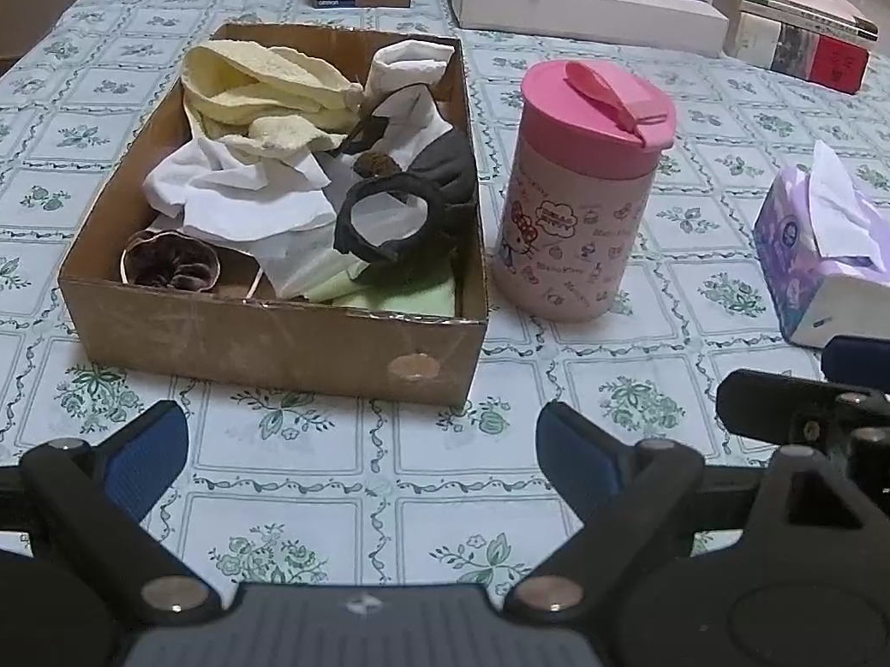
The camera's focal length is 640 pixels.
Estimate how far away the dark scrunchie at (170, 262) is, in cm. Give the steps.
Real size ≈ 5.9 cm
Edge pixels: (121, 255), (220, 265)
Apparent size = √((220 − 121)² + (265 − 255)²) = 100 px
Depth = focal length × real size ÷ apparent size = 640 × 5.9 ÷ 100 = 37.8 cm
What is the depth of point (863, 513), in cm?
6.1
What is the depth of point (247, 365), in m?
0.321
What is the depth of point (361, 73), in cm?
56.0
